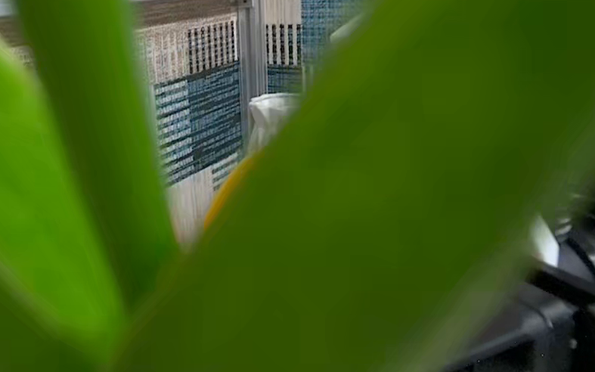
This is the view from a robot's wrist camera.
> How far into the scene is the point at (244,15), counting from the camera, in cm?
approx. 79.0 cm
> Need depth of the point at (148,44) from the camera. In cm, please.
approx. 63.1 cm
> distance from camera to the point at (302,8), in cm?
approx. 76.5 cm
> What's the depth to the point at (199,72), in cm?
approx. 73.1 cm
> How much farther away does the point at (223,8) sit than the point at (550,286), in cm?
approx. 58.5 cm
